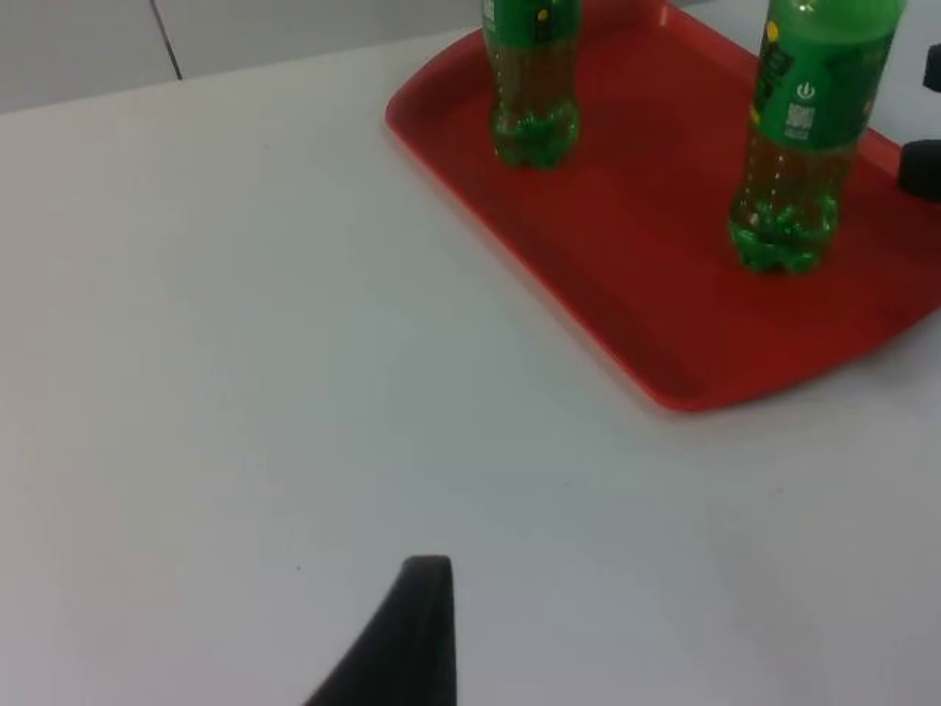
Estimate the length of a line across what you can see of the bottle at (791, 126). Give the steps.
Physical size ≈ 5.5 cm
Endpoints: (751, 118), (857, 141)
Apparent size = sqrt((857 - 751)^2 + (141 - 118)^2) = 108 px
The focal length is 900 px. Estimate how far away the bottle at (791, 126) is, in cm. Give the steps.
Depth = focal length * physical size / apparent size = 900 * 5.5 / 108 = 45.8 cm
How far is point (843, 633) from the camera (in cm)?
40.3
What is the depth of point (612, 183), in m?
0.60
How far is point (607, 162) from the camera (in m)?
0.61
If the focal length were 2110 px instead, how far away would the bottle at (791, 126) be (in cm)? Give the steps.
Depth = focal length * physical size / apparent size = 2110 * 5.5 / 108 = 107.5 cm
